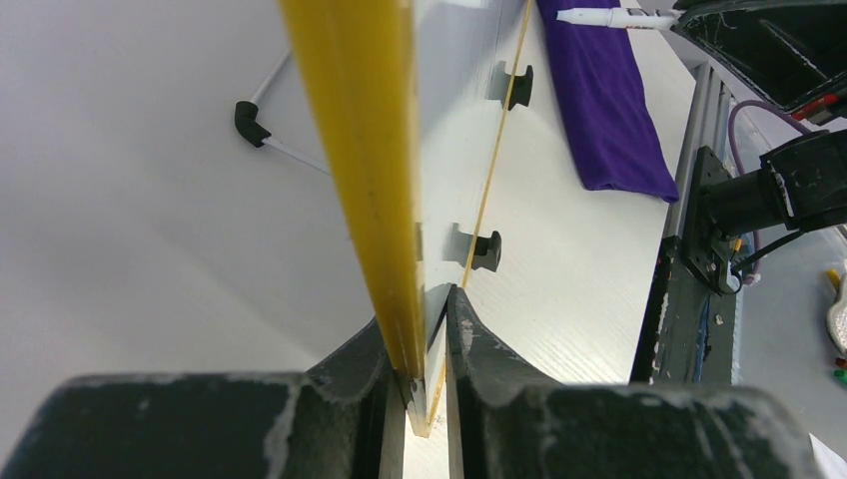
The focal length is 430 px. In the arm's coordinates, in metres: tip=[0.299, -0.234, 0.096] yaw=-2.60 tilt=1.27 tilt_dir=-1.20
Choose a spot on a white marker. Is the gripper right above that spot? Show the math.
White marker: at (665, 19)
Going straight down, the gripper lands at: (336, 329)
Offset right in the picture ≈ 0.128 m
Offset up in the picture ≈ 0.158 m
Picture right, in the arm's axes = (cos(yaw), sin(yaw)) = (cos(-2.60), sin(-2.60)) = (-0.857, -0.516)
Picture up, in the arm's axes = (-sin(yaw), cos(yaw)) = (0.516, -0.857)
Move = offset right × picture right + offset up × picture up = 0.128 × (-0.857, -0.516) + 0.158 × (0.516, -0.857) = (-0.028, -0.201) m
New position = tip + move = (0.299, -0.234) + (-0.028, -0.201) = (0.271, -0.435) m
Length of the move = √((-0.028)² + (-0.201)²) = 0.203 m
Lined up (within 0.02 m)? 0.203 ≥ 0.02, so no
